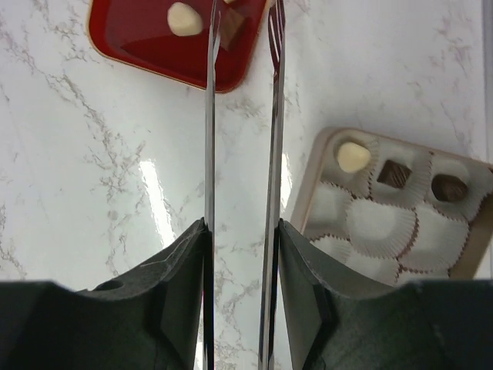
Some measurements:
Operator: In the left-right direction, how far is the red tray at <131, 31> from the fingers? Answer in a sentence.
Robot: The arm's lateral step to align the jaws with the red tray at <131, 31> is 4.6in left.
Operator: In the left-right direction, how far is the tan box at <306, 189> from the fingers? Answer in a sentence.
Robot: The arm's lateral step to align the jaws with the tan box at <306, 189> is 2.6in right.
Operator: how far do I still have to push forward to be even with the red tray at <131, 31>
Answer in a sentence.
Robot: The forward offset of the red tray at <131, 31> from the gripper's fingertips along the tool axis is 9.8in.
Operator: How far must I push the gripper forward so the fingertips line up with the tan box at <306, 189>? Answer in a sentence.
Robot: Ignoring sideways offset, the tan box at <306, 189> is ahead of the fingertips along the approach axis by 4.6in.
